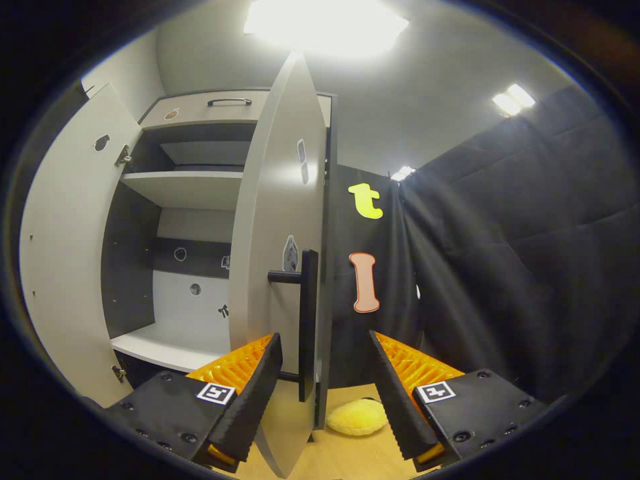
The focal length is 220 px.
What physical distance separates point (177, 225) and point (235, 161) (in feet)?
0.902

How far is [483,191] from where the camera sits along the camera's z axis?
27.62 inches

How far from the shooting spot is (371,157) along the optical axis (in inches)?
52.74

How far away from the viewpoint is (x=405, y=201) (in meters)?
1.205

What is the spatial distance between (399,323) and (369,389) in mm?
400

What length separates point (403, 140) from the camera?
4.071ft

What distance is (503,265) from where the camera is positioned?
1.929ft

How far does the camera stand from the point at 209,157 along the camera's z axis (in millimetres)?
514

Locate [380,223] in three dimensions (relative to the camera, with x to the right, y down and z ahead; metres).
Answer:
(0.324, -0.100, 1.110)

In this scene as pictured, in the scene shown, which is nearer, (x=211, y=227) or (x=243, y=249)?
(x=243, y=249)

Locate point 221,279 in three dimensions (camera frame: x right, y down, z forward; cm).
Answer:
(-28.4, 12.6, 55.9)

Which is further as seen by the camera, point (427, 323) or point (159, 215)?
point (427, 323)

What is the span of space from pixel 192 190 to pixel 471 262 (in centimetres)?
101.3

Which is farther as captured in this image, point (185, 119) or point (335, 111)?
point (335, 111)

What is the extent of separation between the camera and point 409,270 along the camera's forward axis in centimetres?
102.8

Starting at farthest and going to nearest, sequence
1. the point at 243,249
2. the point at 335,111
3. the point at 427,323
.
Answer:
the point at 427,323 → the point at 335,111 → the point at 243,249

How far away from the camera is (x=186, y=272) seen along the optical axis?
1.727ft

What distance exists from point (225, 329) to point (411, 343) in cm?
88.2

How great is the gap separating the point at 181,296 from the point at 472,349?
110.0cm

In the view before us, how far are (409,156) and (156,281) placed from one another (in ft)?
5.222

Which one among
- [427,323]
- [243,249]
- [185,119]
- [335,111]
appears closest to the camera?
[243,249]

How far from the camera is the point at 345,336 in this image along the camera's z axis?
826mm

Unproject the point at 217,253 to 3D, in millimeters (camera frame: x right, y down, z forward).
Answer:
(-294, 41, 562)
